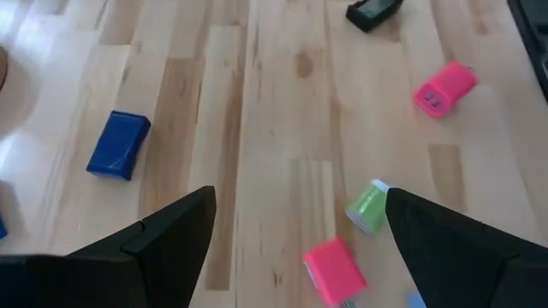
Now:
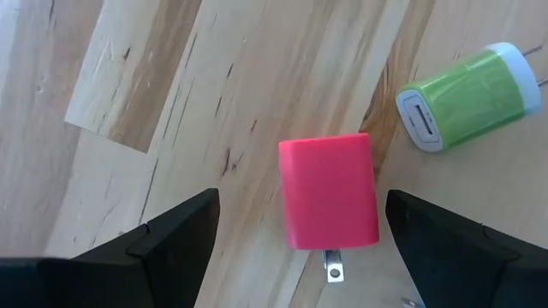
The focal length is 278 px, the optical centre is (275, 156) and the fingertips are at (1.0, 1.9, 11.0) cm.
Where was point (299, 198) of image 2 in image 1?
[323, 278]
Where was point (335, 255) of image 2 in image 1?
[352, 303]
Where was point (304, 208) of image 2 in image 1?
[327, 281]
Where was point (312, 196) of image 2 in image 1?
[328, 274]
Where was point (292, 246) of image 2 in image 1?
[329, 303]
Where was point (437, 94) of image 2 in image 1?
[362, 208]
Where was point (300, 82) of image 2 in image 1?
[298, 222]
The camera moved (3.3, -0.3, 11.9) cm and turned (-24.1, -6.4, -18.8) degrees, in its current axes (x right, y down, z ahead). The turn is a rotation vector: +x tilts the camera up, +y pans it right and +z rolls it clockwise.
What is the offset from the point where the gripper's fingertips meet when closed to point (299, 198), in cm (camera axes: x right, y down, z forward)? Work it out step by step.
In image 1: (323, 278)
Lens distortion: small
Without the rotation = (323, 278) rotated by (24.1, 6.4, 18.8) degrees = (329, 170)
Shift in x = 329 - 299 = 30 px
Pixels from centre = 329 - 275 = 54 px
Depth = (focal length * move right - pixels from centre * move ahead) / shift = (278 * 3.3 - 54 * 11.9) / 30 = (917.4 - 642.6) / 30 = 274.8 / 30 = 9.2 cm
Right of the camera = (x - centre x) * depth / focal length = (299 - 275) * 9.2 / 278 = 0.8 cm
Down from the camera = (y - centre y) * depth / focal length = (198 - 156) * 9.2 / 278 = 1.4 cm
From the fingertips = (right, down, depth) - fingertips = (0.8, 1.4, 9.2) - (1.0, 1.9, 11.0) = (-0.2, -0.5, -1.8) cm
Between the fingers? maybe
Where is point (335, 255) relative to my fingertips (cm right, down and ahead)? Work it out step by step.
In image 1: (352, 303)
Lens distortion: small
Without the rotation = (352, 303) rotated by (24.1, 6.4, 18.8) degrees = (345, 197)
Shift in y = 197 - 255 = -58 px
Pixels from centre = 197 - 156 = 41 px
Depth = (focal length * move down - pixels from centre * move ahead) / shift = (278 * (-0.3) - 41 * 11.9) / (-58) = (-83.4 - 487.9) / (-58) = -571.3 / (-58) = 9.8 cm
Right of the camera = (x - centre x) * depth / focal length = (335 - 275) * 9.8 / 278 = 2.1 cm
Down from the camera = (y - centre y) * depth / focal length = (255 - 156) * 9.8 / 278 = 3.5 cm
From the fingertips = (right, down, depth) - fingertips = (2.1, 3.5, 9.8) - (1.0, 1.9, 11.0) = (1.1, 1.6, -1.2) cm
Between the fingers? maybe
